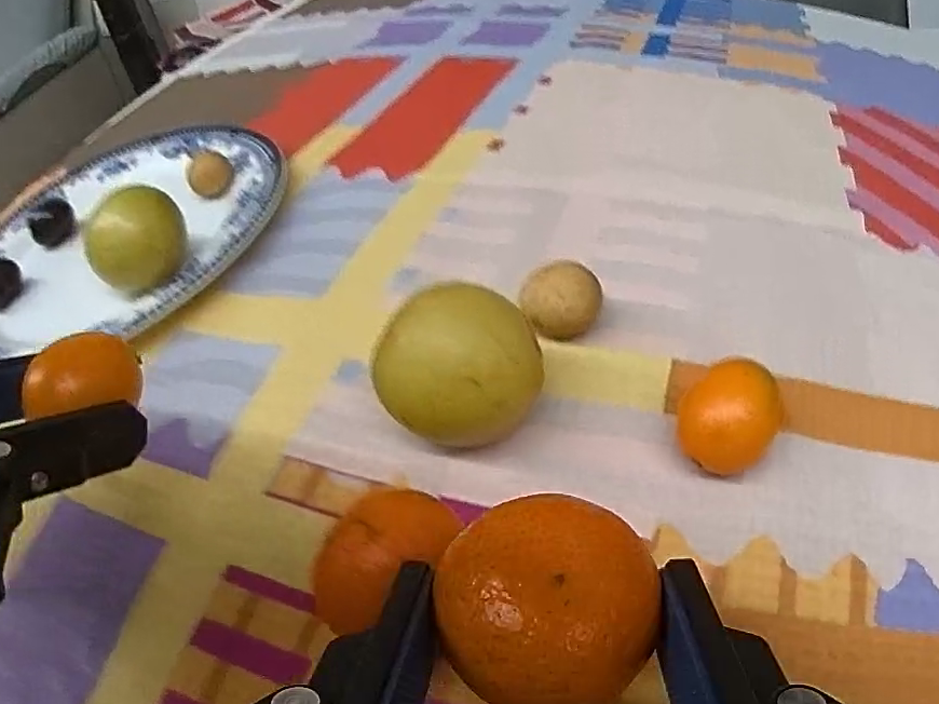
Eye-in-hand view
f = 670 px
1. In a depth map where nearer surfaces are rendered brighter, which of the orange at x=545, y=593 or the yellow-green fruit at x=456, y=369 would appear brighter?
The orange.
2. Starting at the camera, which would the arm touch after the longer straight move, the orange at x=545, y=593 or the yellow-green fruit at x=456, y=369?
The yellow-green fruit.
3. Moving the blue-and-white plate at x=65, y=301 the greatest distance sideways to touch a side border, which border, left or right, would it touch?
Right.
